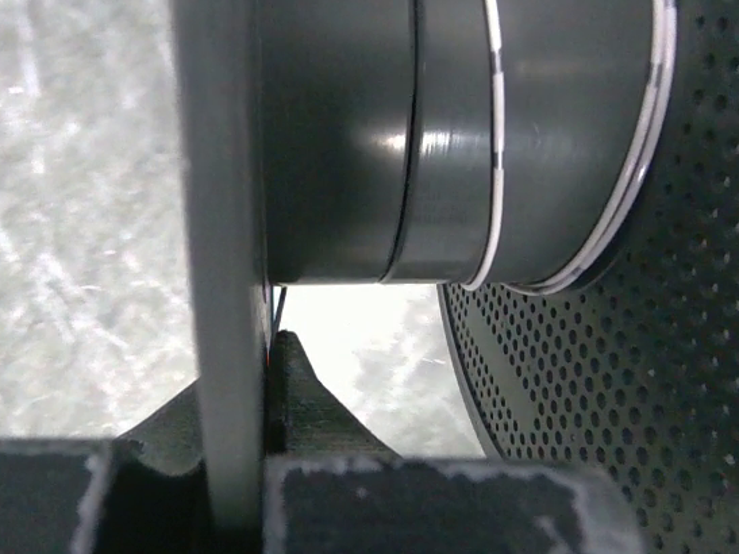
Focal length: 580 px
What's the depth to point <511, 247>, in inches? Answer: 4.2
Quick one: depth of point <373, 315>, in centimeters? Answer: 37.3
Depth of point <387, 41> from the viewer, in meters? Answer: 0.086
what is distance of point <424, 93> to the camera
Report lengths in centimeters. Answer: 8.9
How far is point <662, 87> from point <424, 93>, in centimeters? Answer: 3.6
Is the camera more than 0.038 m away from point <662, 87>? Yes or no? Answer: yes
